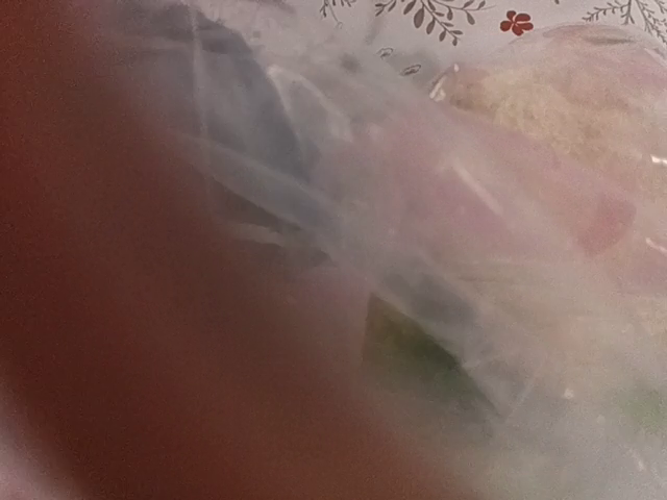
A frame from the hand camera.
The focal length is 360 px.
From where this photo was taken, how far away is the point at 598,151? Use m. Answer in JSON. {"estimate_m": 0.169}
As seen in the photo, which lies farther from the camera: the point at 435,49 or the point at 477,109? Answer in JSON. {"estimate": "point at 477,109"}
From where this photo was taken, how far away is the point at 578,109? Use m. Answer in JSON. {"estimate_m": 0.175}
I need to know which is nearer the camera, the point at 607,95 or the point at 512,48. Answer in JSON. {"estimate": "point at 512,48"}
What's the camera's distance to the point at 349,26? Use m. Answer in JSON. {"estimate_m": 0.175}
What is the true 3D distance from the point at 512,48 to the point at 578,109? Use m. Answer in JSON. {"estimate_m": 0.079}
